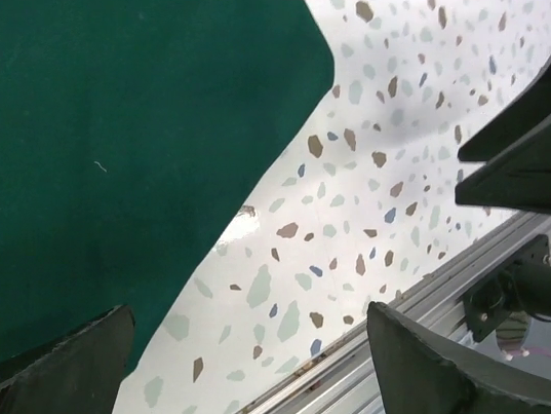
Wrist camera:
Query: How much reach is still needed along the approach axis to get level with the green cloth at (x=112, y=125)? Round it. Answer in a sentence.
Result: Along the tool axis, the green cloth at (x=112, y=125) sits beyond the tool tip by 10 cm.
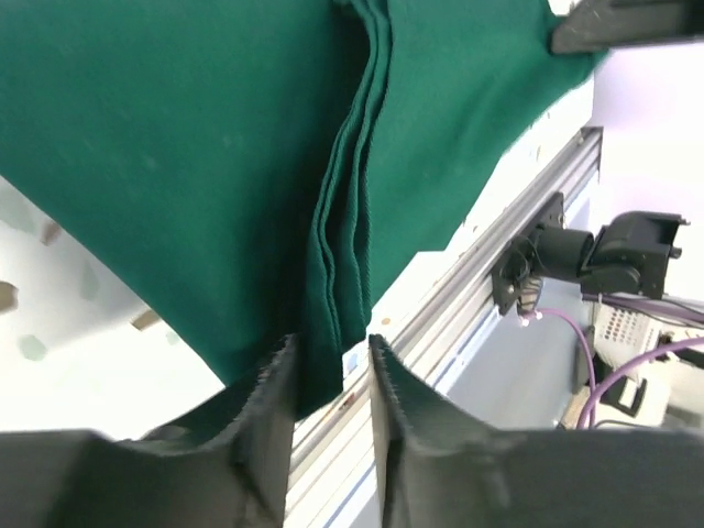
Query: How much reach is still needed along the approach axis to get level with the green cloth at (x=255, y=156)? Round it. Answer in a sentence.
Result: Along the tool axis, the green cloth at (x=255, y=156) sits beyond the tool tip by 7 cm.
